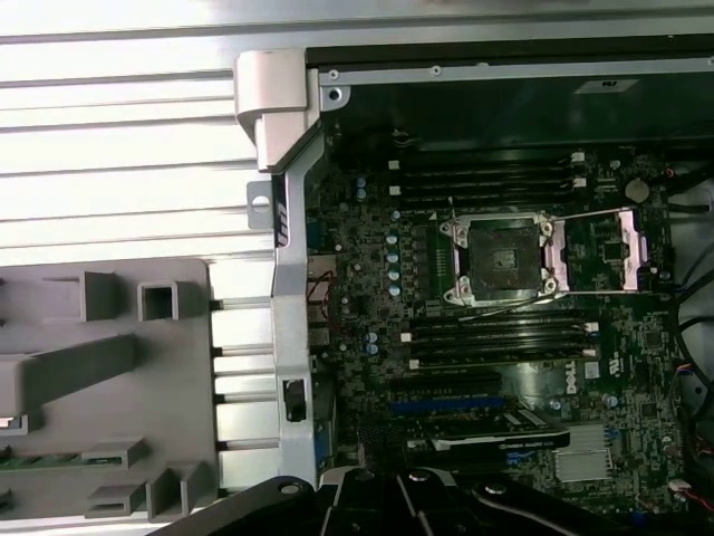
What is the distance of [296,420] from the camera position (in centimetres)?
20.7

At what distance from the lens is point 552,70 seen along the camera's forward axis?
0.21m

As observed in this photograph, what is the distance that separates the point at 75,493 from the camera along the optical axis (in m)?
0.36

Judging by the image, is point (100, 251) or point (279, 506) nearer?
point (279, 506)

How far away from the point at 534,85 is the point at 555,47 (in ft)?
0.06

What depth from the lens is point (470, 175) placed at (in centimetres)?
36.1

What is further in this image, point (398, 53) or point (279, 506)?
point (398, 53)

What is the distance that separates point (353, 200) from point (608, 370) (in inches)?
9.92

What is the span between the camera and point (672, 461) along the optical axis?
0.36 m

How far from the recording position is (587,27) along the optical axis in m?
0.39

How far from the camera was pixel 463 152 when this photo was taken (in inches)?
14.22

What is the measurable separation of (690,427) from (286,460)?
34.8cm

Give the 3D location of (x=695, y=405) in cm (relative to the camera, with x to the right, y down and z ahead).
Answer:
(28.7, 11.2, 36.8)

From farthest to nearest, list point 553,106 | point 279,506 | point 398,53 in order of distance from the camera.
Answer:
point 553,106
point 398,53
point 279,506

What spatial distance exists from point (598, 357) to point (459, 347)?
117 millimetres

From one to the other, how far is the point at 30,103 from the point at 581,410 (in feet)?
1.75

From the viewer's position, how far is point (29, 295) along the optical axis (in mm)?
368

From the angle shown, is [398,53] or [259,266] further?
[259,266]

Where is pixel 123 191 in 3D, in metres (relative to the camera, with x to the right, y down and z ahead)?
(-0.199, -0.070, 0.378)

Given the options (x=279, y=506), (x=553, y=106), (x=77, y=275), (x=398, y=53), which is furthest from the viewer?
(x=77, y=275)

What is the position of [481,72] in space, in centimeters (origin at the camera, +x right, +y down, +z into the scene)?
(6.1, -9.7, 21.4)

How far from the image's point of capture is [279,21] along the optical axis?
385mm

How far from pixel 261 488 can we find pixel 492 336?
289 millimetres
